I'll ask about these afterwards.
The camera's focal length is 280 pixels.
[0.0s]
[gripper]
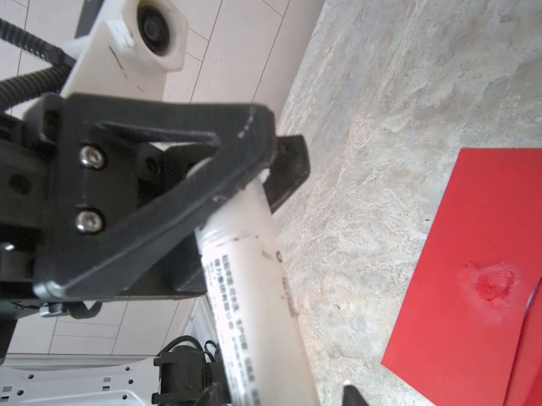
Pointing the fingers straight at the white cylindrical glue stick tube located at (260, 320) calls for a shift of 0.3 cm left and 3.6 cm up.
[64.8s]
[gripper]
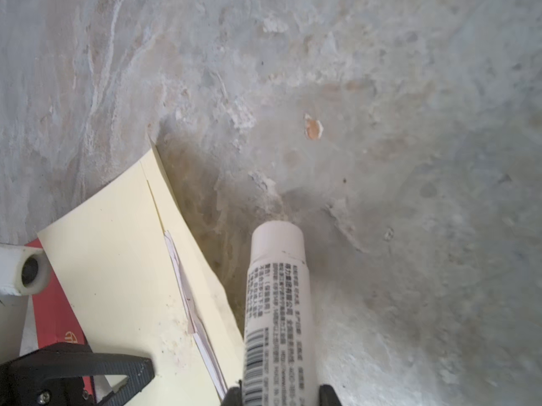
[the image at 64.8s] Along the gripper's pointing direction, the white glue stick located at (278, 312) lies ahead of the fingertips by 1.2 cm.
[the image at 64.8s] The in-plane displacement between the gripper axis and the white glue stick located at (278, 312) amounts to 0.2 cm right and 2.6 cm up.
